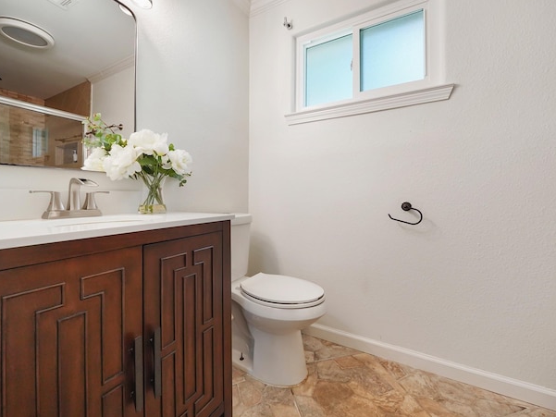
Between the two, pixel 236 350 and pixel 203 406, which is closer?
pixel 203 406

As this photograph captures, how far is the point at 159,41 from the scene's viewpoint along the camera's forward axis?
138 centimetres

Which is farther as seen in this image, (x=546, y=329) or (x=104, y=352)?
(x=546, y=329)

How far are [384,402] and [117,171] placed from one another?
5.24ft

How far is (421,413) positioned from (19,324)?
1.49 metres

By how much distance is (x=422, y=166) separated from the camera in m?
1.42

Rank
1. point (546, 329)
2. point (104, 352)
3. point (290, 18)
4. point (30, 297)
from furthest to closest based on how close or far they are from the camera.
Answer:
1. point (290, 18)
2. point (546, 329)
3. point (104, 352)
4. point (30, 297)

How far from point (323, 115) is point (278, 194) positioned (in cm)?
65

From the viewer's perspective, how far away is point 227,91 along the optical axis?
71.8 inches

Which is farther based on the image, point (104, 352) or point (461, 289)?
point (461, 289)

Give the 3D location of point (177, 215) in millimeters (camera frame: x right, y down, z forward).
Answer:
(-439, 31, 1114)

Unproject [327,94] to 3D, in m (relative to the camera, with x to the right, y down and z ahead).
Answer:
(0.36, -0.82, 1.80)

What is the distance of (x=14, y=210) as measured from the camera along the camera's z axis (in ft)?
3.00

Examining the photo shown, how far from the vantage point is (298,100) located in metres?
1.86

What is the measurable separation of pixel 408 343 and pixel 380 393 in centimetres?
36

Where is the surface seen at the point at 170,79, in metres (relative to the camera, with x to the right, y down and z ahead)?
(-0.61, -0.73, 1.45)

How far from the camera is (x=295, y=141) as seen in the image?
71.8 inches

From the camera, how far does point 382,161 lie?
1526 millimetres

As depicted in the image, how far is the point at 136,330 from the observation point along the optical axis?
2.40 ft

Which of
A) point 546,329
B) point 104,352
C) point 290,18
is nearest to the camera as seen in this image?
point 104,352

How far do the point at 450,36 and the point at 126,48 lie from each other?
168cm

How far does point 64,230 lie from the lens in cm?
61

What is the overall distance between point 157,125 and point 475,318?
77.9 inches
